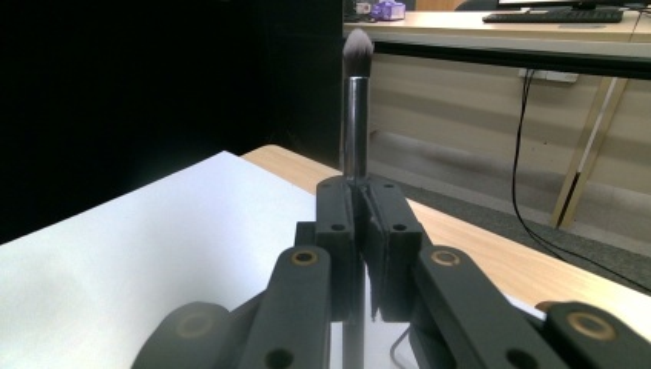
depth reading for the spot at (435,320): 2.4 inches
front-most of the spot at (588,151), the brush at (355,116): the brush at (355,116)
further back: the spot at (556,176) or the spot at (20,325): the spot at (556,176)
closer one (the spot at (476,116), the spot at (386,219)): the spot at (386,219)
3D dist the spot at (435,320) to the brush at (355,116): 2.6 inches
